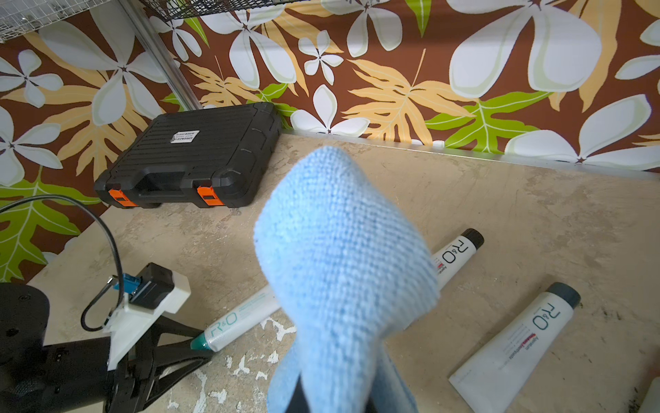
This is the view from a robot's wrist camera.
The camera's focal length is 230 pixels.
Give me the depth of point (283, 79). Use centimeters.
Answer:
55.6 cm.
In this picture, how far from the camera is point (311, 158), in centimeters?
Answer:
7.3 cm.
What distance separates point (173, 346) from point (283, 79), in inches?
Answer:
20.7 in.
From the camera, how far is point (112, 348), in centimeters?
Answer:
23.1 cm.
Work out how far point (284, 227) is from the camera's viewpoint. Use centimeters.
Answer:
7.0 cm.
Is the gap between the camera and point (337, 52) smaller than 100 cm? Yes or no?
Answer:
Yes.
